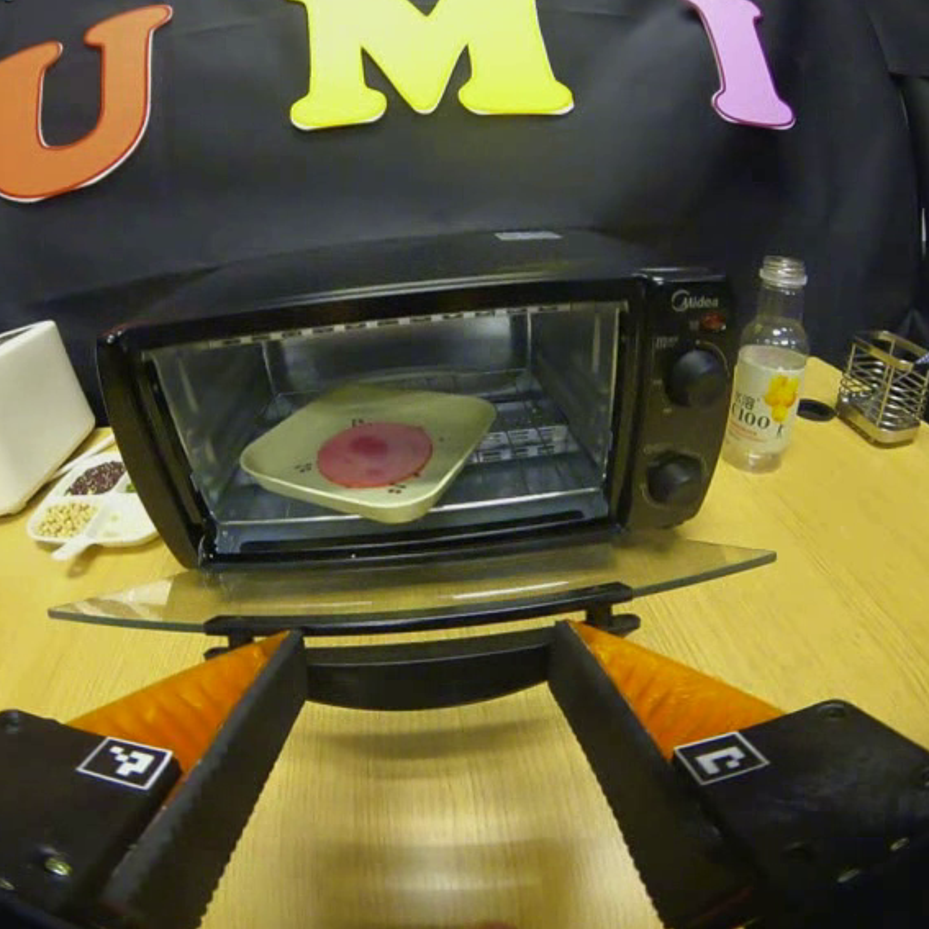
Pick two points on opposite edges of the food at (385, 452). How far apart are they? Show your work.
Physical span ≈ 7.6 cm
Edge pixels: (317, 461), (434, 447)
Apparent span = √((434 − 317)² + (461 − 447)²) = 118 px
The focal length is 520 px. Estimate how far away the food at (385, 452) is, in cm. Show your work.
Distance = focal length × physical span / apparent span = 520 × 7.6 / 118 = 33.5 cm
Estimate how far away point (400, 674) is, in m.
0.13
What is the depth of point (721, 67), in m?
0.46
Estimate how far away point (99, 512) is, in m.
0.37
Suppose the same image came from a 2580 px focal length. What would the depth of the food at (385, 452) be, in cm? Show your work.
Distance = focal length × physical span / apparent span = 2580 × 7.6 / 118 = 166.2 cm
